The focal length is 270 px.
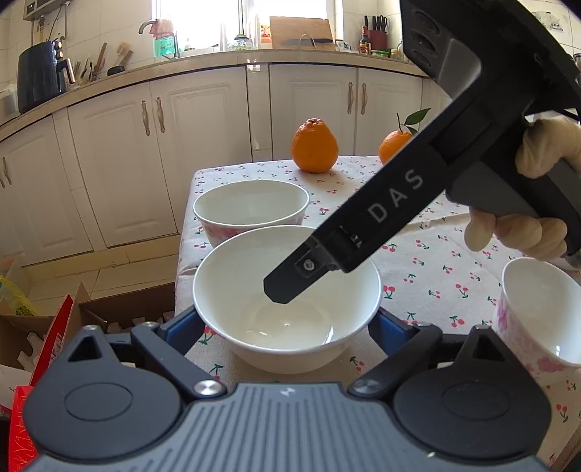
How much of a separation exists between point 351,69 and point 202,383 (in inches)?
47.76

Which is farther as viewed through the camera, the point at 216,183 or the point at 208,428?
the point at 216,183

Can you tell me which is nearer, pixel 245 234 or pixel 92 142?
pixel 245 234

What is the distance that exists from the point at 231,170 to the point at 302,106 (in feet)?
2.297

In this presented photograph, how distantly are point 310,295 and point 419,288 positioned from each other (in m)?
0.109

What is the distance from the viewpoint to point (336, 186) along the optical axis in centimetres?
41.3

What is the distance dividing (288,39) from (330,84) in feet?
1.675

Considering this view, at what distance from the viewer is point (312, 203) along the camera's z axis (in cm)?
36.2

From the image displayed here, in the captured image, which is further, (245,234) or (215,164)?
(215,164)

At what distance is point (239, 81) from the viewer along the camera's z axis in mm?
882

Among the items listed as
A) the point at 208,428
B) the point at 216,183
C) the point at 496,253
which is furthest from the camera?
the point at 216,183

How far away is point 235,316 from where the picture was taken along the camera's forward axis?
165 millimetres

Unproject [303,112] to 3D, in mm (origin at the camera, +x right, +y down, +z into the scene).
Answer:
(67, -538, 1018)

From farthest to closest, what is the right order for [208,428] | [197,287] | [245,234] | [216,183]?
1. [216,183]
2. [245,234]
3. [197,287]
4. [208,428]

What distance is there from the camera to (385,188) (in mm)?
80

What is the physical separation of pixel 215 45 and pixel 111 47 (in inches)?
23.33

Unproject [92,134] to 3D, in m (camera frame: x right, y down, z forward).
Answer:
(-0.776, -0.435, 0.806)

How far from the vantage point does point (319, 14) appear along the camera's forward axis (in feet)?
3.924

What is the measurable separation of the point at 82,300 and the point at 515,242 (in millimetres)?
739

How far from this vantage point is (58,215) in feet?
3.005

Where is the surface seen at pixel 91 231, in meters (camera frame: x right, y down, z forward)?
(-0.912, -0.059, 1.017)

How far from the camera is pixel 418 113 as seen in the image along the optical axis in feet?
1.319

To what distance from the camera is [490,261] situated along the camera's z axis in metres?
0.245
